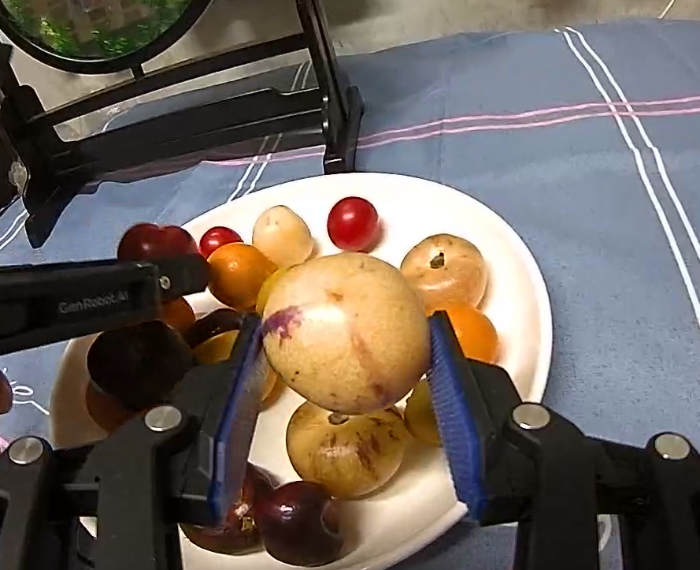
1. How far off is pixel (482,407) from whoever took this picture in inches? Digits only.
3.5
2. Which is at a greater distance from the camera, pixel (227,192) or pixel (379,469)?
pixel (227,192)
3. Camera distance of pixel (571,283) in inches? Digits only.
9.0
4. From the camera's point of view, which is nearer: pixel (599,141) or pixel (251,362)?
pixel (251,362)
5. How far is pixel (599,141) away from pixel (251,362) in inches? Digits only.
11.2
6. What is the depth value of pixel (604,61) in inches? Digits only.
13.9
